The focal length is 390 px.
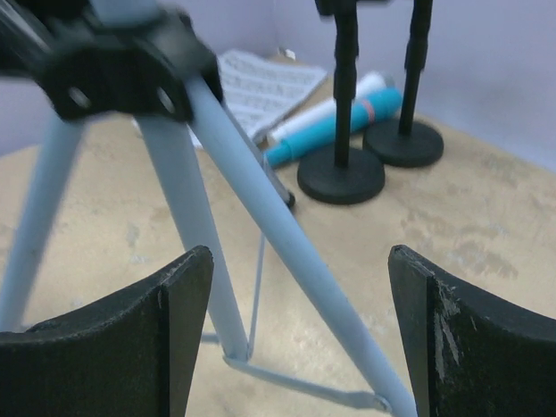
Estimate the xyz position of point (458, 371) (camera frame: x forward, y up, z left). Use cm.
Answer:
(8.1, -3.6, -3.9)

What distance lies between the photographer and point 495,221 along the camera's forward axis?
0.411 metres

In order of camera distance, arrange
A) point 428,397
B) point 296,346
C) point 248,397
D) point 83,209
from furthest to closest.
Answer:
1. point 83,209
2. point 296,346
3. point 248,397
4. point 428,397

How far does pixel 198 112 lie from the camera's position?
0.417 ft

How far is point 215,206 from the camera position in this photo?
0.468 m

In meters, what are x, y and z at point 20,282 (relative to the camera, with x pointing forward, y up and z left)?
(0.183, -0.034, 0.117)

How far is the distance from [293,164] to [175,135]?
14.63 inches

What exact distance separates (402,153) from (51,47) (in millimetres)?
426

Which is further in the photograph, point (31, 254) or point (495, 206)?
point (495, 206)

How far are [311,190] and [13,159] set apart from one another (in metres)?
0.438

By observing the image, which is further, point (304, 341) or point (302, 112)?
point (302, 112)

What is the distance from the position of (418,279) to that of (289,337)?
0.244 metres

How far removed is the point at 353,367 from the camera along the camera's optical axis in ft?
1.016

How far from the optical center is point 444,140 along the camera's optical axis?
53.1cm

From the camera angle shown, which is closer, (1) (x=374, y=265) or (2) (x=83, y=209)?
(1) (x=374, y=265)

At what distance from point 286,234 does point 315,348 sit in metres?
0.220

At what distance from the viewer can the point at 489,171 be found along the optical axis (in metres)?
0.474

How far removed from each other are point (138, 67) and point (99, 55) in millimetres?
13

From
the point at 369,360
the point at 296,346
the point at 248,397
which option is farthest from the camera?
the point at 296,346

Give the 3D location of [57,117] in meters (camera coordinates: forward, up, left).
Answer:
(0.143, 0.032, 0.078)

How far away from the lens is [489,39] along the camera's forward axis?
19.15 inches

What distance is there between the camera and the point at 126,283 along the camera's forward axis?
15.54 inches

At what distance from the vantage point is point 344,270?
15.03 inches
